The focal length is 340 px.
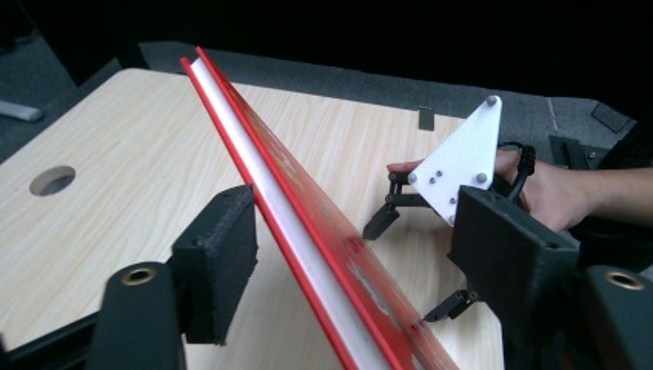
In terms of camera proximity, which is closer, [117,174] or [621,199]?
[621,199]

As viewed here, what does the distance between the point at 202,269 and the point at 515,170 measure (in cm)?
28.7

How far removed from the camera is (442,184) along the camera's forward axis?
0.797 ft

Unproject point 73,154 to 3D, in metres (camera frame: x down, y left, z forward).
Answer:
(-0.039, 0.331, 0.433)

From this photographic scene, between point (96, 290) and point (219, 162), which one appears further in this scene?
point (219, 162)

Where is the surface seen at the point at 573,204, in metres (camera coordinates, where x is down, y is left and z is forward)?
(0.017, -0.220, 0.295)

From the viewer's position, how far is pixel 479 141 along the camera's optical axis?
0.232 meters

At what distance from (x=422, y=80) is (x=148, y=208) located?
51.13 inches

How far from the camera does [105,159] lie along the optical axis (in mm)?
428

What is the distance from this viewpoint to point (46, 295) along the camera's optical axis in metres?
0.312

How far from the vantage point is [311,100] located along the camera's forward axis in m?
0.511

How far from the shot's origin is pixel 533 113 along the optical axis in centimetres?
156.0

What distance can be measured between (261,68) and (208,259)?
5.149 ft

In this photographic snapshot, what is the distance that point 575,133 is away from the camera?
4.826 feet

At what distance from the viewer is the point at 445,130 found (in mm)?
466

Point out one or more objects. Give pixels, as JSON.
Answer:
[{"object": "book", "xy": [308, 232]}]

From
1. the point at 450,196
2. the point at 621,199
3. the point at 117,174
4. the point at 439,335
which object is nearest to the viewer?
the point at 450,196

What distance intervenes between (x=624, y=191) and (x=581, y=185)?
0.144ft
